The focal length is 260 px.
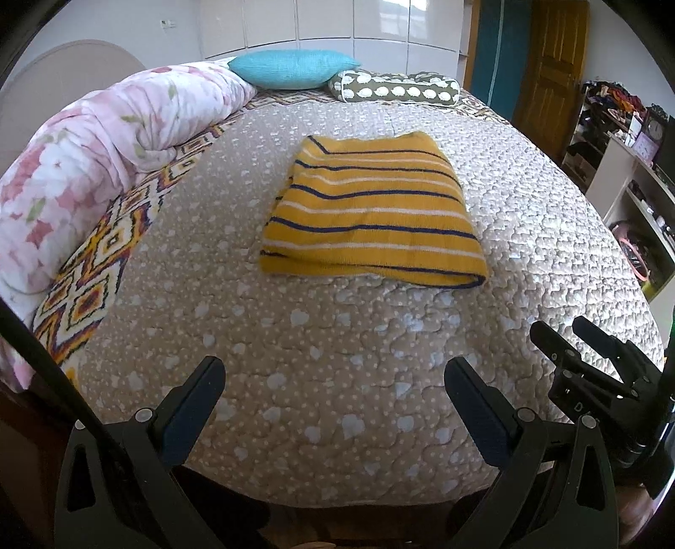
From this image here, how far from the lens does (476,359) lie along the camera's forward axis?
19.1 centimetres

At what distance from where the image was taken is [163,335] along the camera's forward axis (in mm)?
204

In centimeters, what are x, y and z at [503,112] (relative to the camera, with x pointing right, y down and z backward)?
(208.7, -212.8, -221.0)

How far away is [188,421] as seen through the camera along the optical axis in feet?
0.226

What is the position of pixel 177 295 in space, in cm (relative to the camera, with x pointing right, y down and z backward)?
(-16.5, 1.2, -23.7)

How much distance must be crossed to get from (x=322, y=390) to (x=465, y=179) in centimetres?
38.1

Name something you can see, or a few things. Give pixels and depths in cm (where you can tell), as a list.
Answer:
- dotted bolster (396, 87): 62.0 cm
- beige quilted bedspread (338, 359): 19.7 cm
- wooden door (552, 63)
- teal pillow (290, 67): 59.6 cm
- rolled floral duvet (98, 157)

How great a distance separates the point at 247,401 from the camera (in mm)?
175

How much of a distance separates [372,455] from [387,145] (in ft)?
1.089

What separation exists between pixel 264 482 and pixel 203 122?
754 mm

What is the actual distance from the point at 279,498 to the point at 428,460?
11.3 cm

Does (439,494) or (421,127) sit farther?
(421,127)

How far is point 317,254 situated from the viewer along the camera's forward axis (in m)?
0.224

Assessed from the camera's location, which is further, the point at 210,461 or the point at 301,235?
the point at 301,235

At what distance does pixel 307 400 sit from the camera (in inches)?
6.95

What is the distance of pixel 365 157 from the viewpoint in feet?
0.926

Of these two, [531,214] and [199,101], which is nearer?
[531,214]

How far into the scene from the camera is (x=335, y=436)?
162 millimetres
